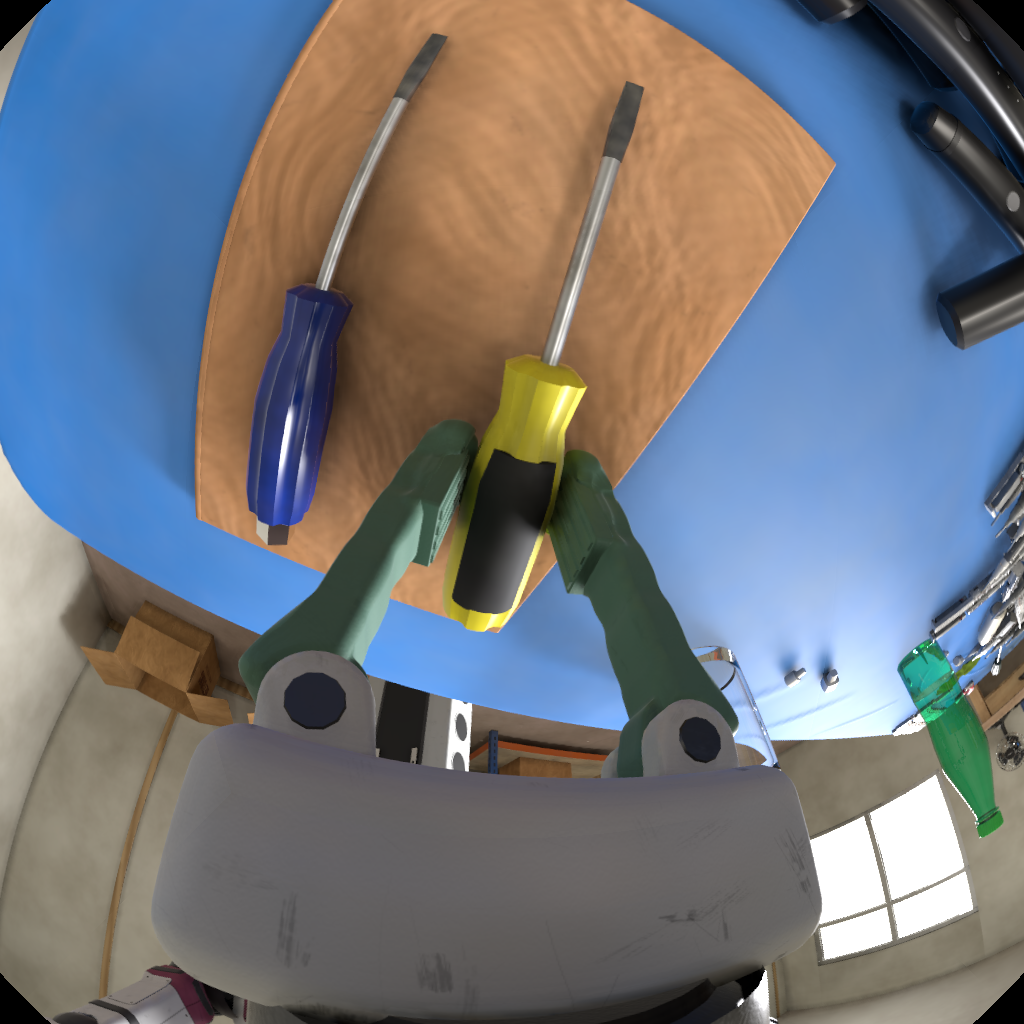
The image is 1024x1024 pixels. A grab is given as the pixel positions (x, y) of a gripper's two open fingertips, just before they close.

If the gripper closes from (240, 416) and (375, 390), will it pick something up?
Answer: Yes

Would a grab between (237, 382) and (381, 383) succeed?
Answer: Yes

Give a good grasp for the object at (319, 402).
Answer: [[242, 345], [384, 405]]

